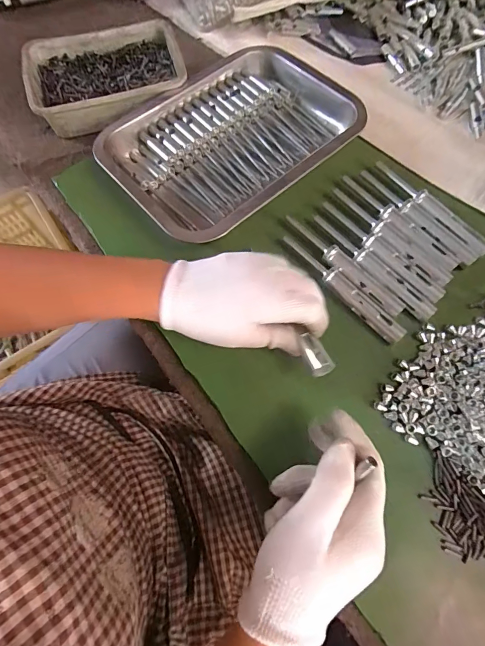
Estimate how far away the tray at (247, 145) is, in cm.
39.7
